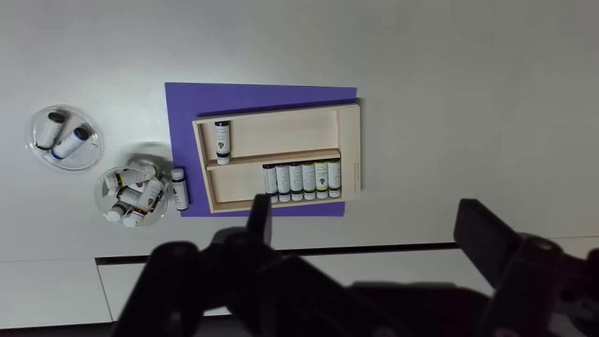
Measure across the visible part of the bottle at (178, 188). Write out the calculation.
Physical size ≈ 8.3 cm
Endpoints: (176, 168), (182, 210)
Size in the image = √((182 - 176)² + (210 - 168)²) = 42 px
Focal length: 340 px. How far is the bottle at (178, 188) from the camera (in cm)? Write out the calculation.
Distance = focal length × physical size / size in the image = 340 × 8.3 / 42 = 67.2 cm
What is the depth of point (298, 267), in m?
0.09
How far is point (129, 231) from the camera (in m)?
0.68
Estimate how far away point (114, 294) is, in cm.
73.6
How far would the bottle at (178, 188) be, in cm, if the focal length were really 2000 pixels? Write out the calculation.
Distance = focal length × physical size / size in the image = 2000 × 8.3 / 42 = 395.2 cm
